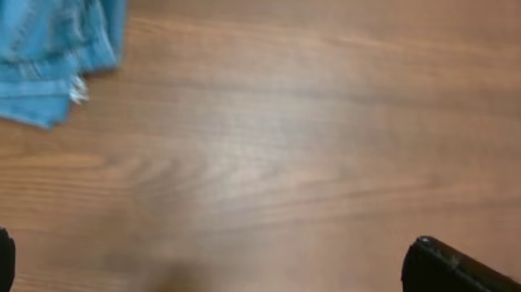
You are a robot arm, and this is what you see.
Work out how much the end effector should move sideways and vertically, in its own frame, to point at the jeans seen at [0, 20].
Go 21.8 centimeters to the left and 3.6 centimeters down.
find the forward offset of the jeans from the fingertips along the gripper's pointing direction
About 34.5 centimeters along the axis.
